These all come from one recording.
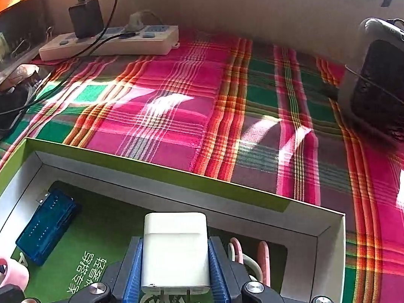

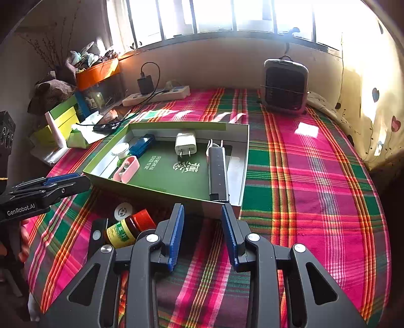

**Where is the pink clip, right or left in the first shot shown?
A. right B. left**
A

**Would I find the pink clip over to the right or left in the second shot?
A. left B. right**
A

